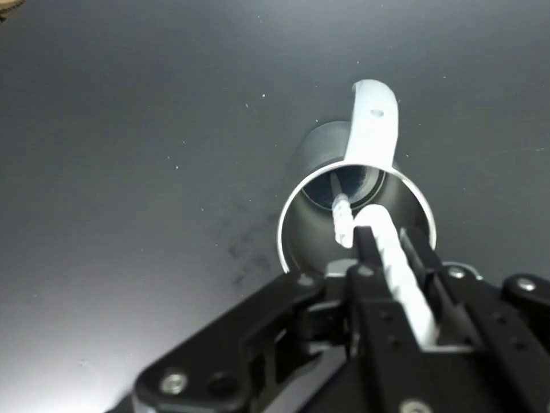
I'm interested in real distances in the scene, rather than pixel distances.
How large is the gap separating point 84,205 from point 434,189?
1.276ft

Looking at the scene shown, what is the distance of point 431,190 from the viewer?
0.442 meters

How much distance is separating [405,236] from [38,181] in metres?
0.459

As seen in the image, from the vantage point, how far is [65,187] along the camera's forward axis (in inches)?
19.33

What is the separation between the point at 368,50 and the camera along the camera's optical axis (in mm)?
415

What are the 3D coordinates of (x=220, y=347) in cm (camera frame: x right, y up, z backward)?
(-1.2, -3.1, -9.4)

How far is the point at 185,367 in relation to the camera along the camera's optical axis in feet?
0.290

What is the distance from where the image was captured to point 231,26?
0.426 metres

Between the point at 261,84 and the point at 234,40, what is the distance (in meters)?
0.050

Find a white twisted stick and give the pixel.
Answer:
(341, 220)

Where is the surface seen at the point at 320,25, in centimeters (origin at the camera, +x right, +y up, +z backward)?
(4.6, 17.9, -41.5)

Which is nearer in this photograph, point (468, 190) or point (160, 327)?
point (468, 190)

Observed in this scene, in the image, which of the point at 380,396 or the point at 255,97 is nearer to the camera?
the point at 380,396

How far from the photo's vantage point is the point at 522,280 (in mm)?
114

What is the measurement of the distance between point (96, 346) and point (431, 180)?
44.8 centimetres

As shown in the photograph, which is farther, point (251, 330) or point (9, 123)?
point (9, 123)

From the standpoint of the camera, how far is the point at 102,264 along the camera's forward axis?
510mm

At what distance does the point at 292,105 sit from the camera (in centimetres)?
43.7
